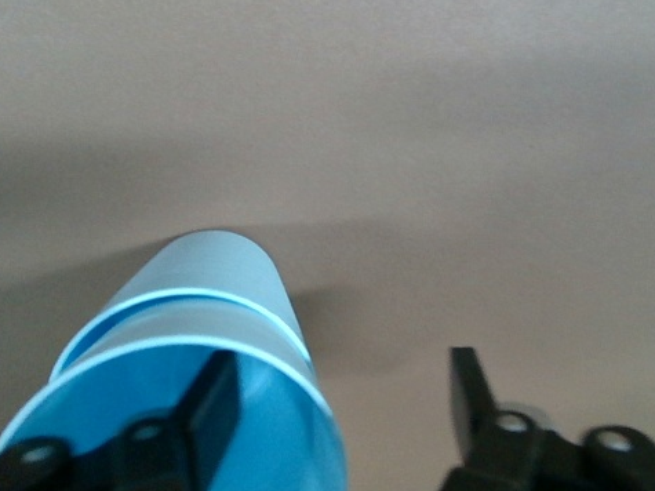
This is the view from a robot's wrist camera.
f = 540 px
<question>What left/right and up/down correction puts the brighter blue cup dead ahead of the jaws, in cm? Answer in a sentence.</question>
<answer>Slide 3.8 cm to the left and 2.7 cm up.</answer>
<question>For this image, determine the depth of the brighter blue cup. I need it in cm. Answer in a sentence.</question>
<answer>That's 15.0 cm.</answer>
